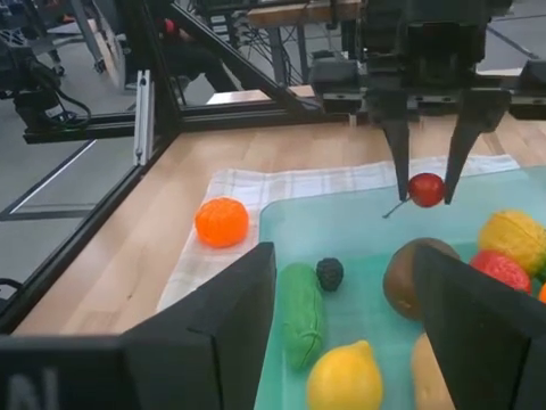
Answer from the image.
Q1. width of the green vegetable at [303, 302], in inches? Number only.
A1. 1.1

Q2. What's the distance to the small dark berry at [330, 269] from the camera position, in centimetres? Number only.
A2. 30.2

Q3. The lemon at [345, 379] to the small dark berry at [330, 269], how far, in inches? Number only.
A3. 4.3

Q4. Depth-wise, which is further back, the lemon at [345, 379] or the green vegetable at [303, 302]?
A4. green vegetable

